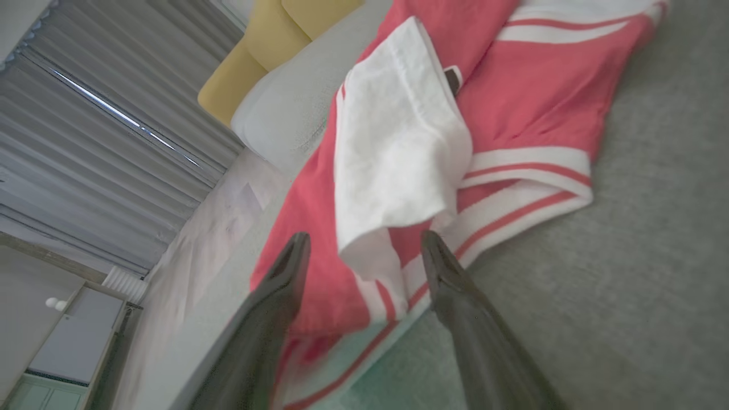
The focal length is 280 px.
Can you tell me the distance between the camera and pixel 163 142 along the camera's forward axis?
9.650 feet

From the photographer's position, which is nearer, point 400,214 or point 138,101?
point 400,214

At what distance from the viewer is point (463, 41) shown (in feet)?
0.471

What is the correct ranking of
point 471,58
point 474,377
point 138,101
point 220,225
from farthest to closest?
1. point 138,101
2. point 220,225
3. point 471,58
4. point 474,377

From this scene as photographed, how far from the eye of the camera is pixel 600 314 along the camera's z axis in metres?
0.075

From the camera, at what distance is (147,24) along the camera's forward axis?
258.1cm

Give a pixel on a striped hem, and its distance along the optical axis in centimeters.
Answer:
[529, 164], 10.3 centimeters

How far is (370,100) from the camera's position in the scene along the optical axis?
14.2cm

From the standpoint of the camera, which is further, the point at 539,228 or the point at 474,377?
the point at 539,228

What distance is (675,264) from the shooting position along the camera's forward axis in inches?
2.75

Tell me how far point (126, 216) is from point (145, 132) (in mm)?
957

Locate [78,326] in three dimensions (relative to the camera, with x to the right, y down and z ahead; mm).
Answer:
(-1941, 742, 1780)

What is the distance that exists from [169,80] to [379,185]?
3.659m

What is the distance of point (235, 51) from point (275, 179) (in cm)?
141.1

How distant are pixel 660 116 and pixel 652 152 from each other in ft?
0.050

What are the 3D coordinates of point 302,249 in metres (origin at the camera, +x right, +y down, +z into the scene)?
(-0.021, 0.011, 0.093)

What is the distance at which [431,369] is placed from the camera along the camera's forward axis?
0.096 meters

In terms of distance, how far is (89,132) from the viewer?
2634 millimetres
